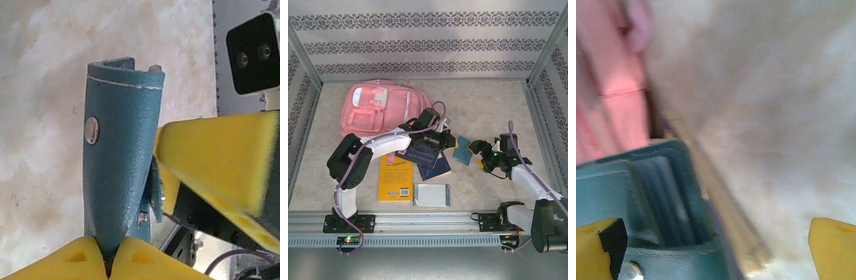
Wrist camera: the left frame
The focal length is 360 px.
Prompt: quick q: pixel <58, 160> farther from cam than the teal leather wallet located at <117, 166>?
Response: Yes.

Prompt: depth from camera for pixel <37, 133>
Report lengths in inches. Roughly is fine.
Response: 9 inches.

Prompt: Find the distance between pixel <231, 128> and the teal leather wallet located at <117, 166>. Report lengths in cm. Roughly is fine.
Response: 5 centimeters.

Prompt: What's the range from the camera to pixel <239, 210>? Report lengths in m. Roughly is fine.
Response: 0.12 meters.

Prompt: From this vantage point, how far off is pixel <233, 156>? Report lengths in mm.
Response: 120 millimeters.

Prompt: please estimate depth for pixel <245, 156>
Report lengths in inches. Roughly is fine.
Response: 5 inches.

